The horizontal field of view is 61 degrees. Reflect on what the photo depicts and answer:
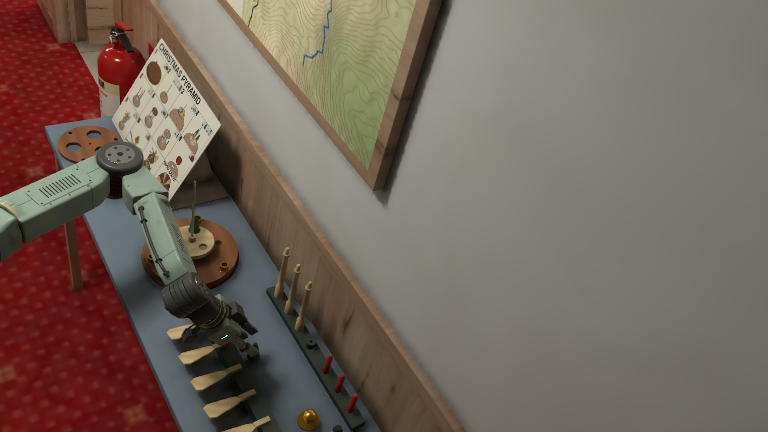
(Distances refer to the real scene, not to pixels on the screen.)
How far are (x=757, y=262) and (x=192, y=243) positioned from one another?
50.40 inches

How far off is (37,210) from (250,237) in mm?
606

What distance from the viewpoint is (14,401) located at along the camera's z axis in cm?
205.2

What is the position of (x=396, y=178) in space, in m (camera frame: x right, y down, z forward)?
(0.023, -0.069, 1.206)

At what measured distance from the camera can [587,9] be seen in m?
0.788

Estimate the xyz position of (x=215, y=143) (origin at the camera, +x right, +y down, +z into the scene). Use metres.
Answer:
(-0.490, -0.211, 1.906)

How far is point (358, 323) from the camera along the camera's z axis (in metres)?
1.447

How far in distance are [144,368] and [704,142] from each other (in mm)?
2010

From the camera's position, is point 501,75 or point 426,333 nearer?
point 501,75

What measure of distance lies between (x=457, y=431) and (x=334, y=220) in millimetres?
514

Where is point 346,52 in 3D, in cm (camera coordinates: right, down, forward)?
(-6.8, -29.8, 119.4)

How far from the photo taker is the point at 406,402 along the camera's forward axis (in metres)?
1.358

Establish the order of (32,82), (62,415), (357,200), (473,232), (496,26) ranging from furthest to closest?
1. (32,82)
2. (62,415)
3. (357,200)
4. (473,232)
5. (496,26)

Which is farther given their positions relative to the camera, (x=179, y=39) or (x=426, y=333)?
(x=179, y=39)

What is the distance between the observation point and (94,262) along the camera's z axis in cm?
249.6

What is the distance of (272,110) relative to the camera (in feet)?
5.129

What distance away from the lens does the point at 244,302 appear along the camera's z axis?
161.5cm

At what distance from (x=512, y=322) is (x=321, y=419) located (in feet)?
1.955

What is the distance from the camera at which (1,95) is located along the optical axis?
119.70 inches

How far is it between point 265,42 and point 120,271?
65.9 cm

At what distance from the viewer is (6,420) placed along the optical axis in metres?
2.005

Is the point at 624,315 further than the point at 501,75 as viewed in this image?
No

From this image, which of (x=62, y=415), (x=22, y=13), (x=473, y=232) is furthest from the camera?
(x=22, y=13)
